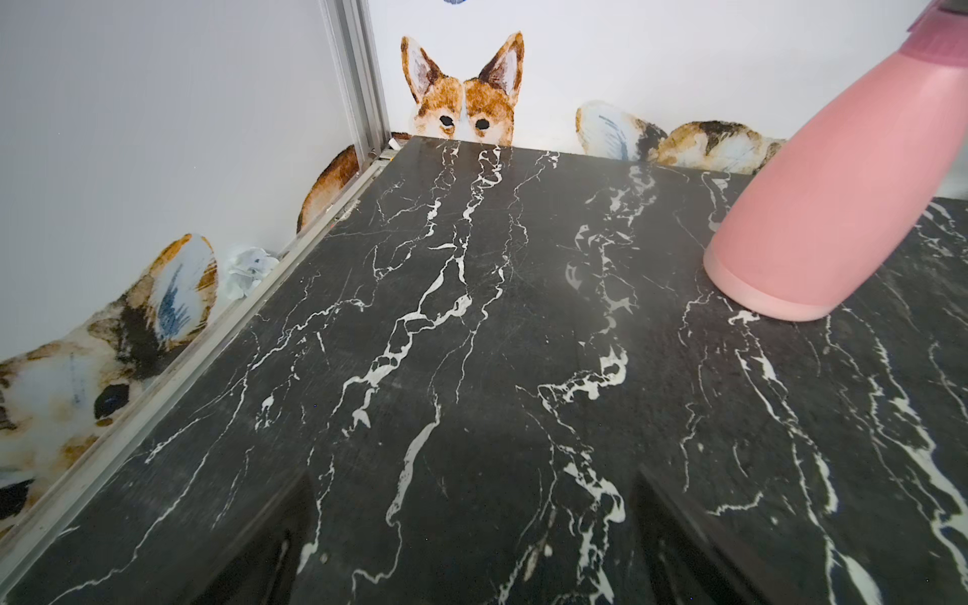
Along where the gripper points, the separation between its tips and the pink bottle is 0.12 metres.
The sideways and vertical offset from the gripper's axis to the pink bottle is 0.19 metres to the right and 0.05 metres up.
